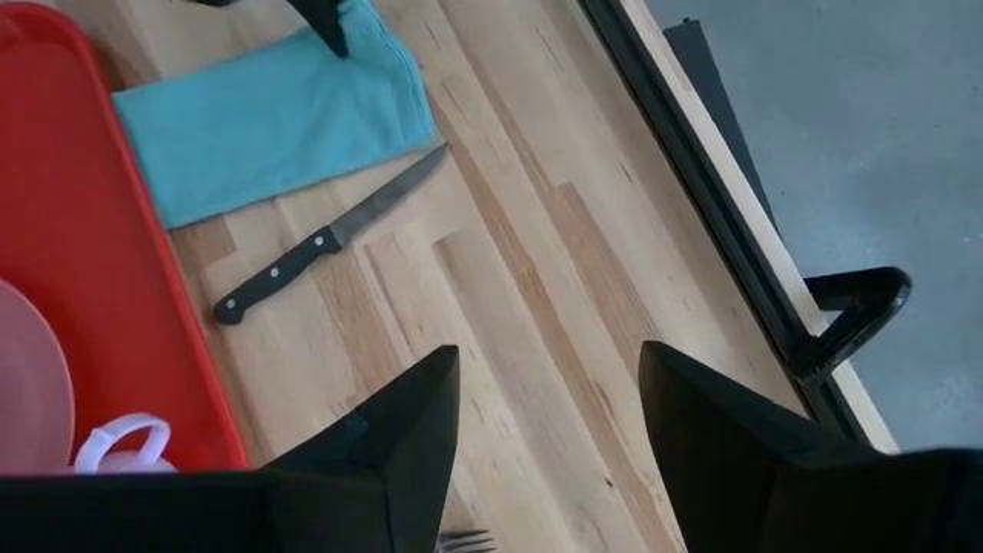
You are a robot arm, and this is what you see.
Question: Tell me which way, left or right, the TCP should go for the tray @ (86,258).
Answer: Left

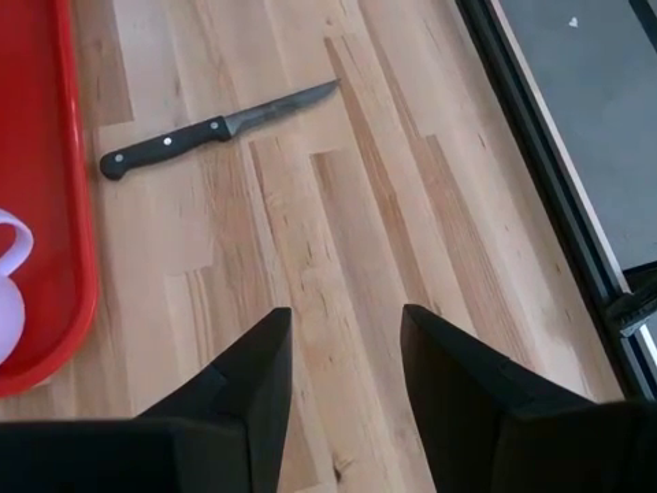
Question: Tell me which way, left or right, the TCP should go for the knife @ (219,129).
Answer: Left

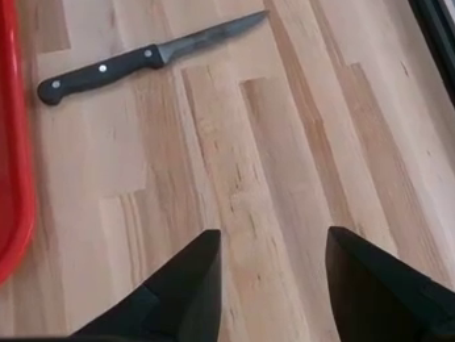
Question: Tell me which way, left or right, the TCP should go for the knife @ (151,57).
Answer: Left

